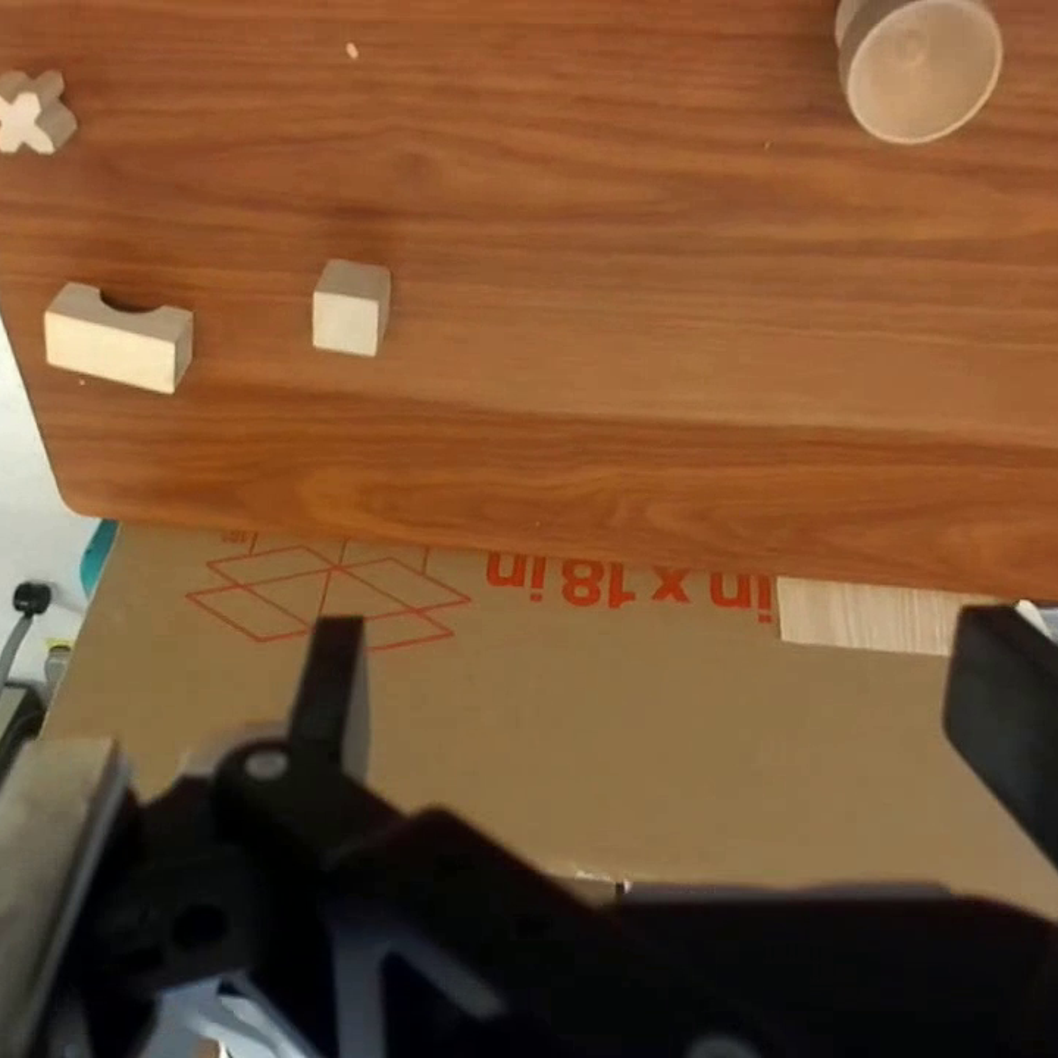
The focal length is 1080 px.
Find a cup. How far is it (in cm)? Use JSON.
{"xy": [922, 66], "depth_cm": 34.8}
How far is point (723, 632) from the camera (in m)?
0.58
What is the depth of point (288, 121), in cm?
45.3
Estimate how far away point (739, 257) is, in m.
0.46
